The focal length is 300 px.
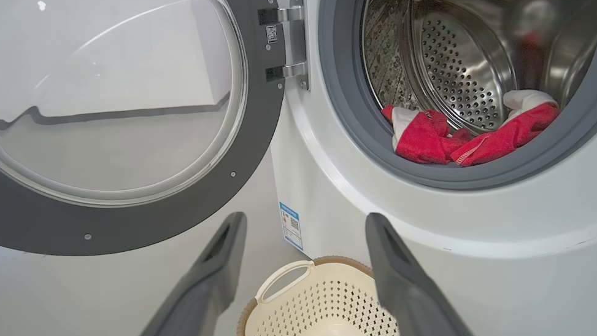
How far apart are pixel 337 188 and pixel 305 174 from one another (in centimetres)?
8.0

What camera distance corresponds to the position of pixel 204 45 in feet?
1.321

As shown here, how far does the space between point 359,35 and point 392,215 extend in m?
0.281

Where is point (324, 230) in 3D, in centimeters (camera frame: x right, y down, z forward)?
(5.0, 12.3, 57.9)

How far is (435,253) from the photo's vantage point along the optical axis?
1.293 ft

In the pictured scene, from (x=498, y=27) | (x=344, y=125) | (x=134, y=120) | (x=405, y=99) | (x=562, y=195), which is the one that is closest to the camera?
(x=562, y=195)

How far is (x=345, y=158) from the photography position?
49.2 centimetres

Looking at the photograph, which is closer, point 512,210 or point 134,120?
point 512,210

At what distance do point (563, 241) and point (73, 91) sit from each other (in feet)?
1.775

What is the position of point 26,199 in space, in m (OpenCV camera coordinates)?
(-0.306, 0.035, 0.322)

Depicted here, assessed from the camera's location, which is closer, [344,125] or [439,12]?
[344,125]

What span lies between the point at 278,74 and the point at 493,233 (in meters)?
0.360

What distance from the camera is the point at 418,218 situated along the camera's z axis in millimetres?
420

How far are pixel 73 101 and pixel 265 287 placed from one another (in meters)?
0.348

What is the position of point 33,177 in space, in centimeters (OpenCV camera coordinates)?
(-30.1, 1.0, 32.9)

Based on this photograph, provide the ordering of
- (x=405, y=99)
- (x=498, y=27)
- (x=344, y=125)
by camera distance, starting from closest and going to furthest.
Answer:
(x=344, y=125) < (x=498, y=27) < (x=405, y=99)

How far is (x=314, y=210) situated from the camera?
580 millimetres

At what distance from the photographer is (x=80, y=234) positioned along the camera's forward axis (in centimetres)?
37.2

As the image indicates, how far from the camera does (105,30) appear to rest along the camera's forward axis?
0.339 metres

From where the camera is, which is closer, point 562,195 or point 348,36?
point 562,195

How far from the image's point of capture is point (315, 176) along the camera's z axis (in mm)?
537

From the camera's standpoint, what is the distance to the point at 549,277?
11.58 inches

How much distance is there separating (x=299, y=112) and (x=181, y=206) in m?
0.247
